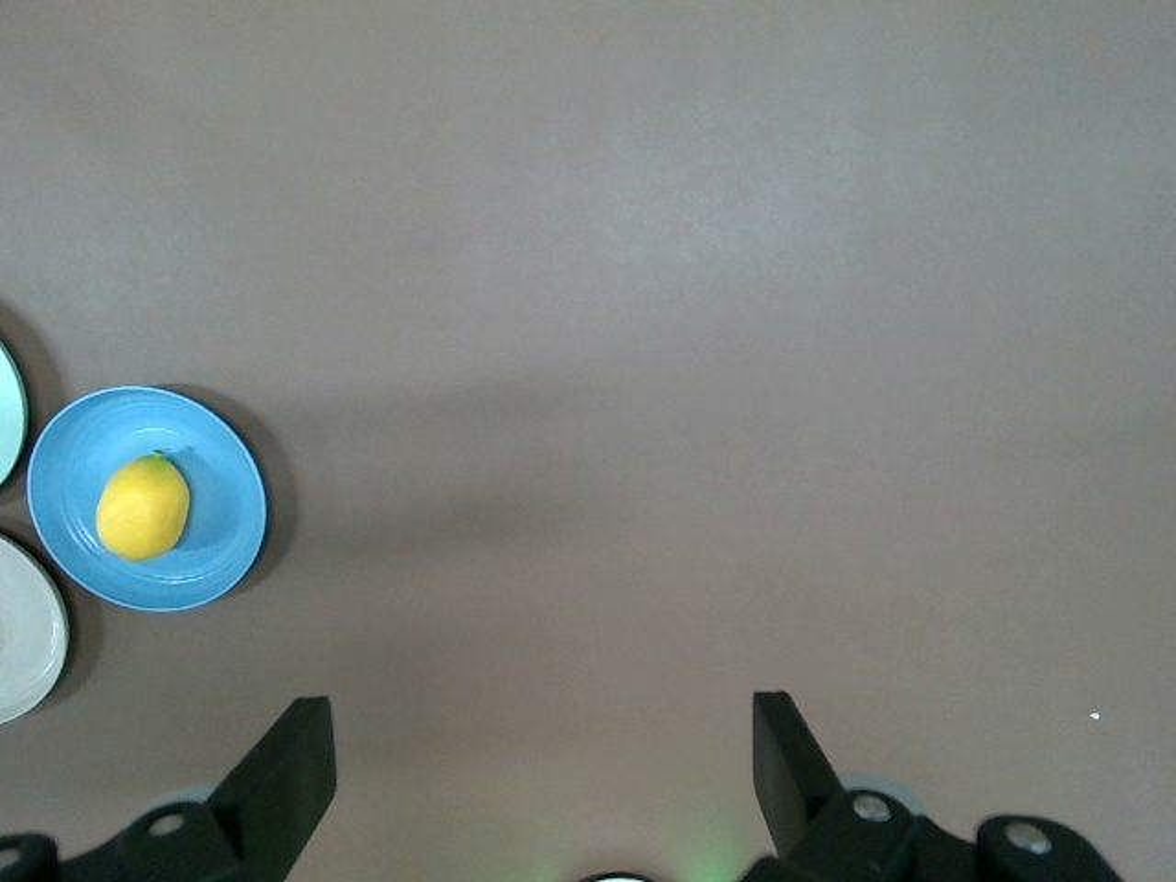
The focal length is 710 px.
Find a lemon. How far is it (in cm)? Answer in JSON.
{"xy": [142, 508], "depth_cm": 55.4}
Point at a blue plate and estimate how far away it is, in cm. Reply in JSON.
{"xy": [217, 533], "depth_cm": 61.0}
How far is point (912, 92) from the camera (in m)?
0.55
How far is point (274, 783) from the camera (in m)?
0.12
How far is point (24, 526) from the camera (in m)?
0.61
